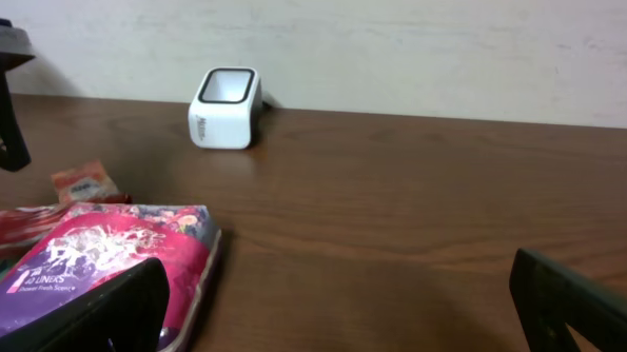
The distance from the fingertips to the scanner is 418 millimetres.
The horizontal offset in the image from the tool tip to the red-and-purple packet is 162 millimetres to the left.
